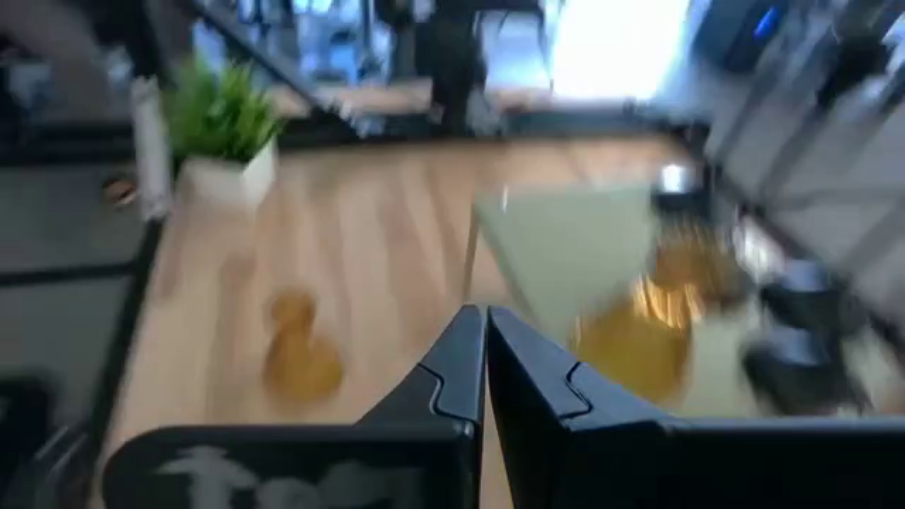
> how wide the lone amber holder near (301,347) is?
~0.06 m.
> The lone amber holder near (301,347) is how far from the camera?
~0.36 m.
